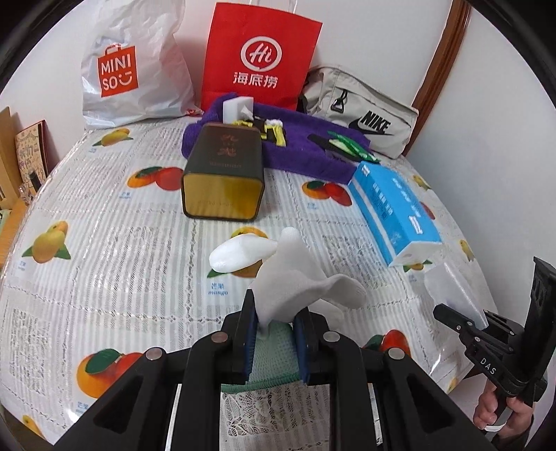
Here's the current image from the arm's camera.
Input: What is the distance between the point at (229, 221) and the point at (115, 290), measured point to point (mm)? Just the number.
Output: 141
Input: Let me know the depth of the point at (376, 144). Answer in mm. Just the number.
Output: 509
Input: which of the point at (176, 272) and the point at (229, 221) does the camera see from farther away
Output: point at (229, 221)
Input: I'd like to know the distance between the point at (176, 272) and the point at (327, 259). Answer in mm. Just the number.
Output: 158
